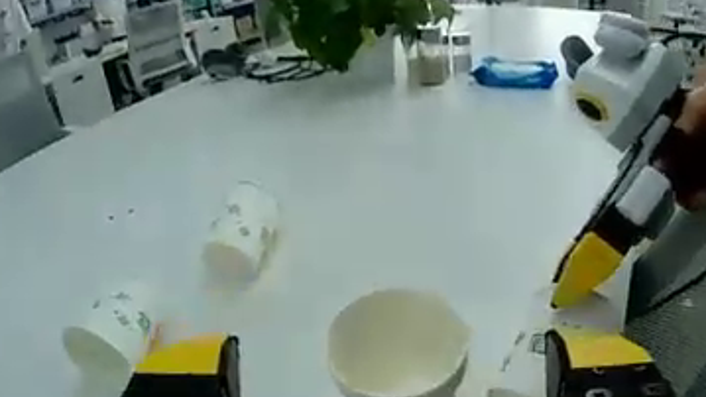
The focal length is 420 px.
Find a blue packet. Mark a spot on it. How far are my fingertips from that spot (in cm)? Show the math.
Where the fingertips would meet: at (381, 301), depth ≈ 12.4 cm
Blue packet: at (514, 73), depth ≈ 80.7 cm
Forward = object depth − fingertip depth = 80.7 − 12.4 = 68.3 cm
Right of the fingertips ≈ 25.5 cm
Down from the fingertips ≈ -18.7 cm
Straight-line distance = √(forward² + right² + down²) = √(68.3² + 25.5² + (-18.7)²) = 75.3 cm
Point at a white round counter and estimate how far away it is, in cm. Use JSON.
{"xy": [400, 164], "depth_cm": 56.9}
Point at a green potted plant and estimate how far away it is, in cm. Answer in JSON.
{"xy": [347, 2], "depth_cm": 75.7}
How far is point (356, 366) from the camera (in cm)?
18.1
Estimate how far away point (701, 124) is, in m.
0.22
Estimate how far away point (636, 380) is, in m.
0.07
